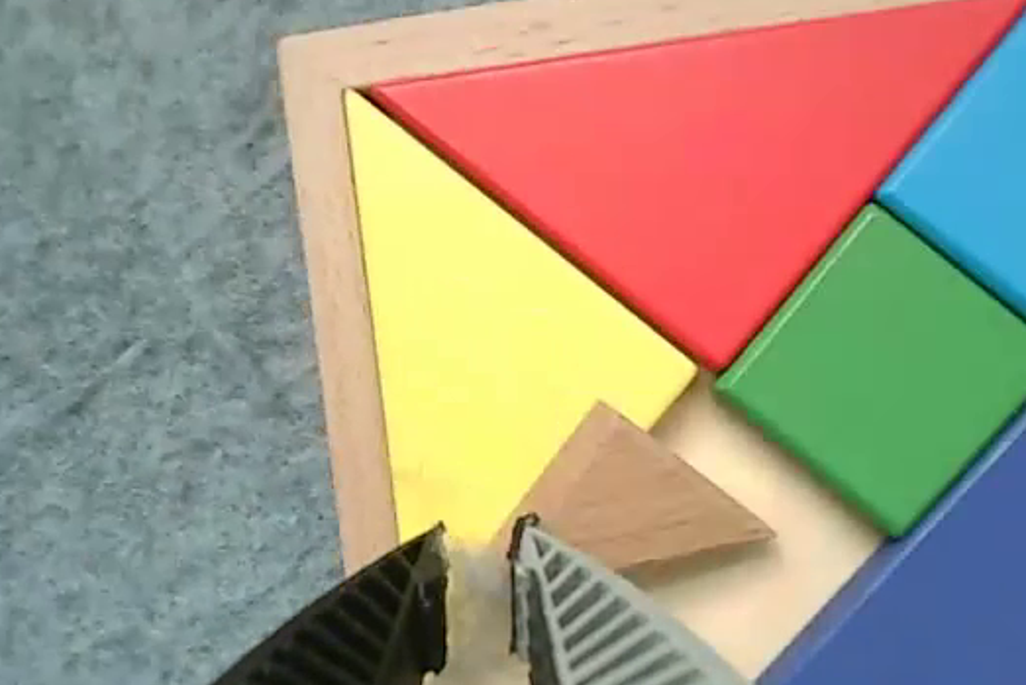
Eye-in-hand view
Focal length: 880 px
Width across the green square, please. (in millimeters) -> 35 mm
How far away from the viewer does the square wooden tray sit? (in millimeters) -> 141 mm
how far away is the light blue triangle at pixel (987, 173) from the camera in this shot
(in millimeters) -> 124 mm
